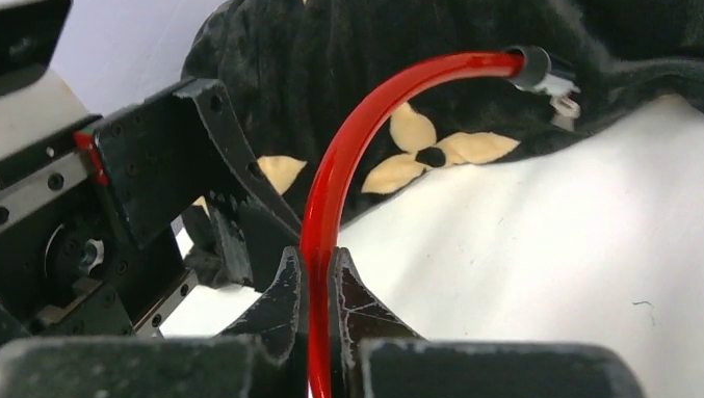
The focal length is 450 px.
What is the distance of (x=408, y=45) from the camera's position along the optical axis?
14.43 inches

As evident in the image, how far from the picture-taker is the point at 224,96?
0.623 ft

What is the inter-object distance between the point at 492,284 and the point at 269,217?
0.239 m

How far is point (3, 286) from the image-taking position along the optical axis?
137mm

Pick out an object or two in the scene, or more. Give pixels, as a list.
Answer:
- red cable [346, 153]

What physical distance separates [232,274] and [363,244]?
26.2cm

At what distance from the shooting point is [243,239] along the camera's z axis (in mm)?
203

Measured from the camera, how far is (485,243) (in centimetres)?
39.3

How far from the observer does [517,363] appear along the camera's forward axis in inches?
1.34

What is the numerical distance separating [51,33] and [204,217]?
0.394 m

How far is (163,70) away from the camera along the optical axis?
671 mm

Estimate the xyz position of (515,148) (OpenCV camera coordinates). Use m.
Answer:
(0.144, -0.045, 0.409)

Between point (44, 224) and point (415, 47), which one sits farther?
point (415, 47)

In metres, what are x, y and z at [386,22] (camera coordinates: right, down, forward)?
(0.027, -0.143, 0.368)

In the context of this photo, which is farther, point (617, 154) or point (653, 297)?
point (617, 154)

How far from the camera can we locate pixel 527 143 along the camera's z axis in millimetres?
403

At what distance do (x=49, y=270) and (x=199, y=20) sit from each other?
2.048 ft

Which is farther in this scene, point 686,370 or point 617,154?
point 617,154
